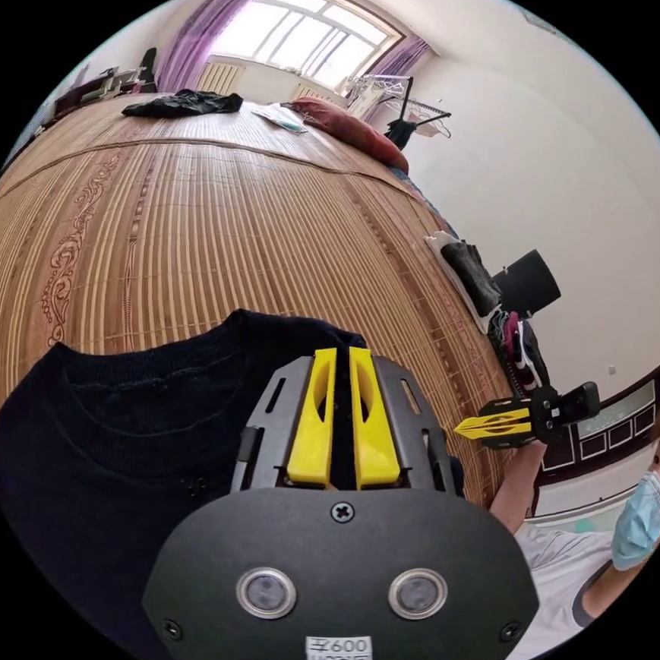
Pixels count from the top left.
depth of the point at (193, 214)
In centimetres, please. Answer: 30.0 centimeters
Which has the larger distance to the camera, the point at (225, 225) or the point at (322, 161)? Answer: the point at (322, 161)
what is distance of the point at (186, 194) to the camera
In centimetres, please. Answer: 30.9 centimeters
distance from the point at (193, 214) to the point at (236, 238) (centimetres)? Answer: 9.7 centimeters
Does the point at (411, 301) appear deeper in the image than the point at (236, 238)? Answer: yes
how far is the point at (322, 161) from the point at (328, 202) in real life
In centimetres, please. Answer: 33.2 centimeters
